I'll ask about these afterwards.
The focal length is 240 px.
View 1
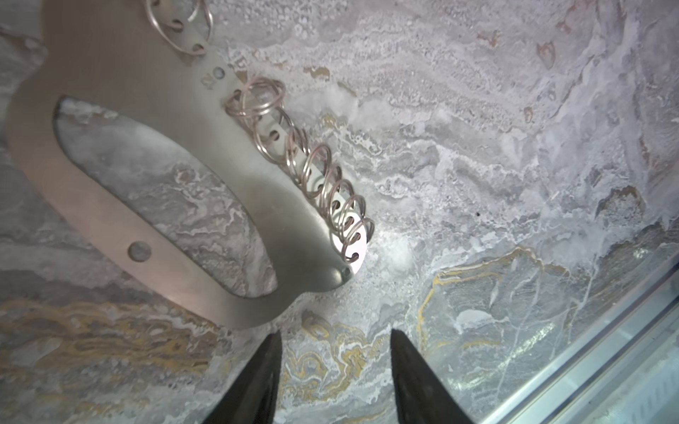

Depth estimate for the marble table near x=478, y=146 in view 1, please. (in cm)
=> About 13.5 cm from the camera.
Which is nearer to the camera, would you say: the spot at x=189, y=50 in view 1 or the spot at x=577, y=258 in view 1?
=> The spot at x=189, y=50 in view 1 is closer.
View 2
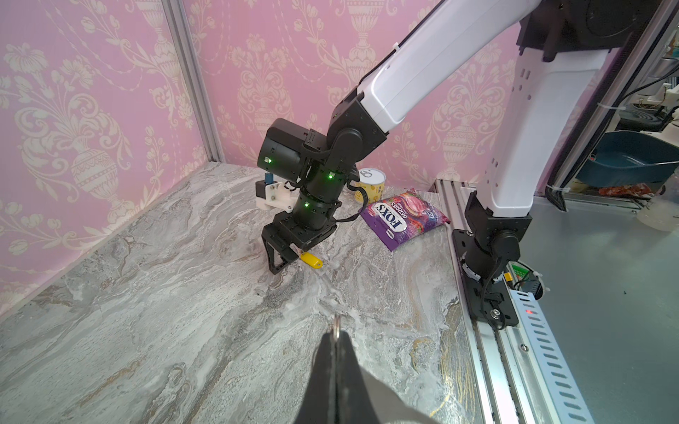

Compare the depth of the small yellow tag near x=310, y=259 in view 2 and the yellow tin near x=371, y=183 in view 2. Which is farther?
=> The yellow tin is further away.
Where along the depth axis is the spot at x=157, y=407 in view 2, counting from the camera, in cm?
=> 29.2 cm or so.
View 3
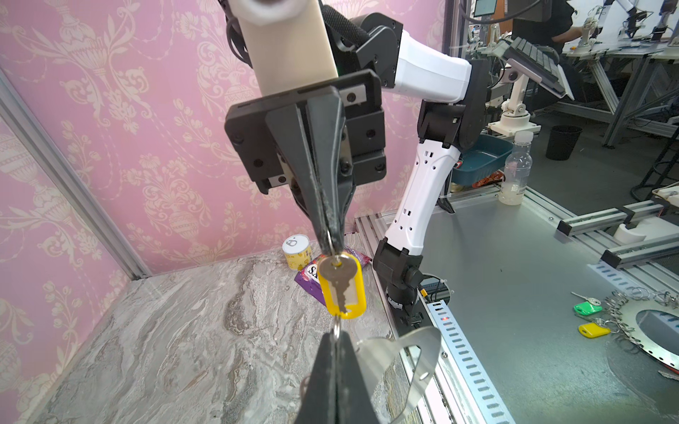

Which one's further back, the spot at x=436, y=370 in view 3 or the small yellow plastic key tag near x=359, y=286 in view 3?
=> The spot at x=436, y=370 in view 3 is further away.
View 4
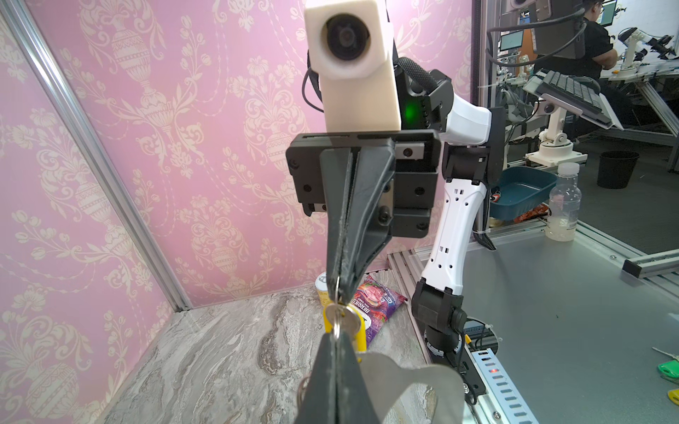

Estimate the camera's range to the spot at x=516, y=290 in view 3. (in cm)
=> I'd estimate 51.3 cm.
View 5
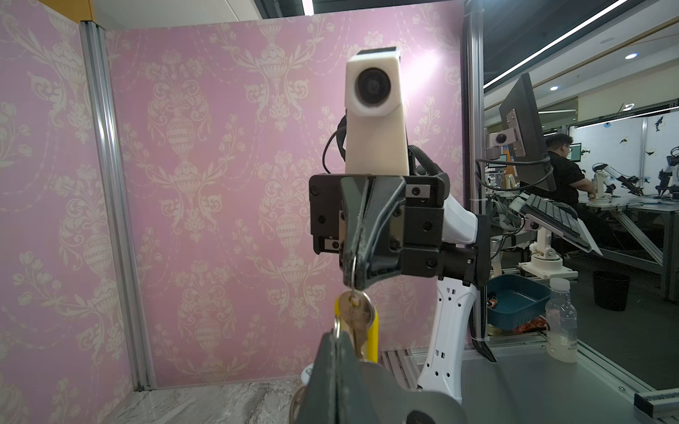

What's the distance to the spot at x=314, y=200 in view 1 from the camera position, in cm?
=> 11.4 cm or so.
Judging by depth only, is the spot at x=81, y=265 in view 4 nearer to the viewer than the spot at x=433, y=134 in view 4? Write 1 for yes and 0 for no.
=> 0
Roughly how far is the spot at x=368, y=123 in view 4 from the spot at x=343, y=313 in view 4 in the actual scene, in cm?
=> Best guess: 10.9 cm.
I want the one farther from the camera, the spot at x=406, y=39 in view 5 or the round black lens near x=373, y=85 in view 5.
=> Looks like the spot at x=406, y=39 in view 5.
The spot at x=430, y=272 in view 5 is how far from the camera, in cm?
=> It's 17.8 cm away.
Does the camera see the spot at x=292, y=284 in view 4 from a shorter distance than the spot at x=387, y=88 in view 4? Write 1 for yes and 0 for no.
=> 0
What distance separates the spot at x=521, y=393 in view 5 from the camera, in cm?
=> Close to 56.2 cm.
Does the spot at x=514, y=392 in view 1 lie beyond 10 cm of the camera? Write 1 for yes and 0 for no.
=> 1
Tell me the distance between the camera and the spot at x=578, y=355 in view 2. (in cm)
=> I'd estimate 34.4 cm.
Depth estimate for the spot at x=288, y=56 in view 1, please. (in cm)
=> Close to 10.3 cm.
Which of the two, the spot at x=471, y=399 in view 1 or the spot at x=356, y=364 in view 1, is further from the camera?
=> I think the spot at x=471, y=399 in view 1.
